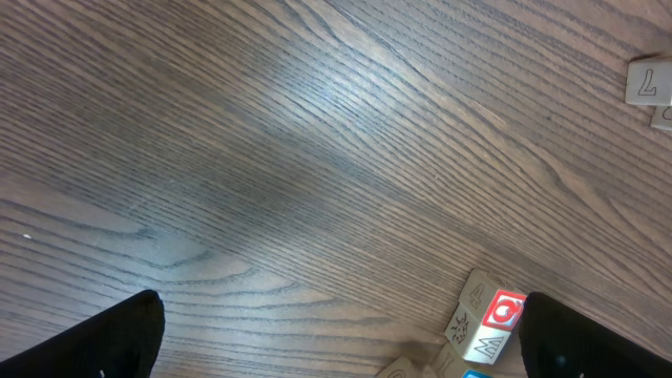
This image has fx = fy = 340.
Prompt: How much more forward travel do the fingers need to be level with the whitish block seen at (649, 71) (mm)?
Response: 170

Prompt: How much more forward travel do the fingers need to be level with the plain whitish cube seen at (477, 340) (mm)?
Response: 102

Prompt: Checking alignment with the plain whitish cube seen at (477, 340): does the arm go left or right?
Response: right

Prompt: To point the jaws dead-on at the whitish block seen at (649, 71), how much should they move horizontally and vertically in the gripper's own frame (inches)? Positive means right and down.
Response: (8.3, -1.7)

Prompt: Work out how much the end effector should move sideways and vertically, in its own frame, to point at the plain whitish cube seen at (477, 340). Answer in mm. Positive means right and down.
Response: (102, 134)

